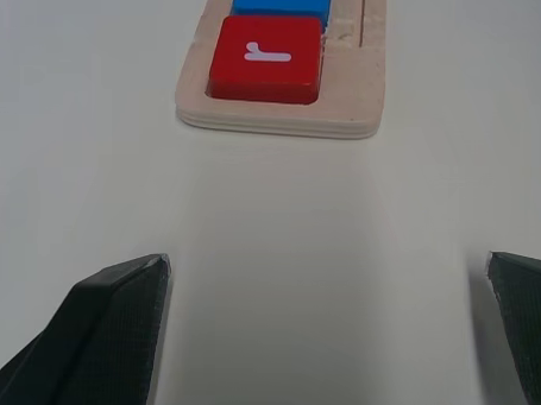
From the camera, how far is the spot at pixel (503, 296)?
A. 17.8 cm
B. 9.4 cm
C. 4.9 cm
B. 9.4 cm
Relative to the spot at pixel (284, 162), how far back does the spot at pixel (408, 27) sit?
A. 4.5 cm
B. 3.0 cm
C. 6.8 cm
B. 3.0 cm
Could you figure out which of the spot at pixel (260, 213) and the spot at pixel (33, 365) is farther away?
A. the spot at pixel (33, 365)
B. the spot at pixel (260, 213)
B. the spot at pixel (260, 213)
Does the spot at pixel (27, 377) appear closer to the camera than the spot at pixel (274, 76) in this picture?
A. No
B. Yes
B. Yes
